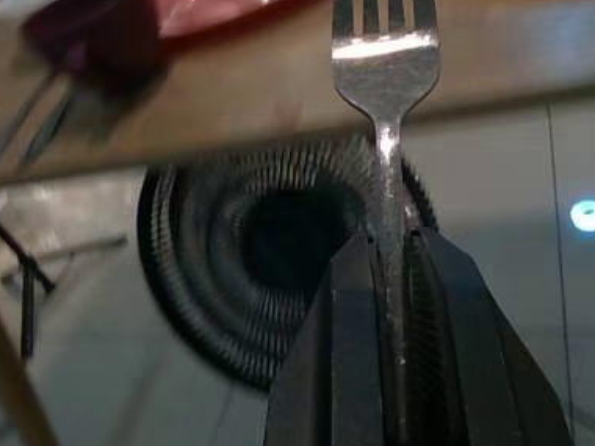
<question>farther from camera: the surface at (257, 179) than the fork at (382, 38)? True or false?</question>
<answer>true</answer>
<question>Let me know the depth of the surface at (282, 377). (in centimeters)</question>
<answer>about 7.6 cm</answer>
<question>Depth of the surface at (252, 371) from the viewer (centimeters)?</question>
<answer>about 66.9 cm</answer>
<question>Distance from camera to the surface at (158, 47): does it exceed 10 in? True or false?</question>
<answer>true</answer>
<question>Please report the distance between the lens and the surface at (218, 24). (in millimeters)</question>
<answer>about 433 mm</answer>
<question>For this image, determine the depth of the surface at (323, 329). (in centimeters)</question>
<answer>about 7.6 cm</answer>
